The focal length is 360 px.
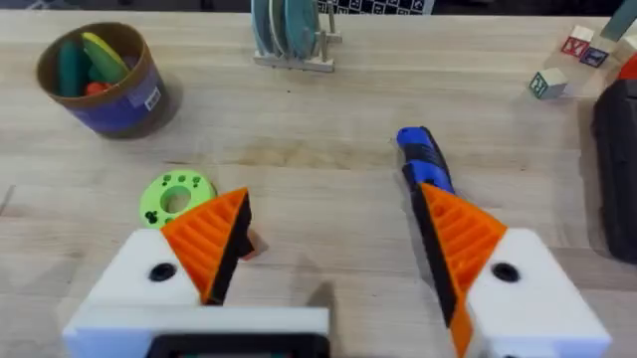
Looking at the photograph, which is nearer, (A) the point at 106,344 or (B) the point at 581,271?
(A) the point at 106,344

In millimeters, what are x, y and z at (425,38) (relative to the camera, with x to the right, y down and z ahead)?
(169, -224, 600)

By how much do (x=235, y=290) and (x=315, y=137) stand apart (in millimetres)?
226

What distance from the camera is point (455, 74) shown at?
55.8 centimetres

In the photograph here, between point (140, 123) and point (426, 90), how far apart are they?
0.413 metres

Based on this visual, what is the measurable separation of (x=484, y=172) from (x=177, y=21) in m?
0.567

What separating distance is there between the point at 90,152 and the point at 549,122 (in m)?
0.645

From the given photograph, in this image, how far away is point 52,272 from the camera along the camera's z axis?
16.83 inches

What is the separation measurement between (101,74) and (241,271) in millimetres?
326

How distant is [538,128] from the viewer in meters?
0.503

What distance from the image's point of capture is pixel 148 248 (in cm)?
17.7

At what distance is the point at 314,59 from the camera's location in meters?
0.564

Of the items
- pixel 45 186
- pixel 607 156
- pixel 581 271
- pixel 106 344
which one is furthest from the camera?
pixel 45 186

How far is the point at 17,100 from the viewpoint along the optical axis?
56.7 cm

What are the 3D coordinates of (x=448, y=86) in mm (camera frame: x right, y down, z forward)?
(189, -132, 548)

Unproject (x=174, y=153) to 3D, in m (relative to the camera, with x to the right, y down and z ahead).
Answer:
(-0.205, -0.028, 0.505)

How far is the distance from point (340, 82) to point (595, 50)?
1.238ft

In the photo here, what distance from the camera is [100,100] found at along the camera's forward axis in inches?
17.30

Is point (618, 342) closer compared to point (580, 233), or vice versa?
point (618, 342)

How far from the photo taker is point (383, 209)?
45.3cm

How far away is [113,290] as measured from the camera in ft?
0.532

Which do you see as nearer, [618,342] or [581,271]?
[618,342]

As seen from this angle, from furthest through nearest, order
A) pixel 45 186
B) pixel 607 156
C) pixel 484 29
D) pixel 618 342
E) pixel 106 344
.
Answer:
pixel 484 29
pixel 45 186
pixel 607 156
pixel 618 342
pixel 106 344
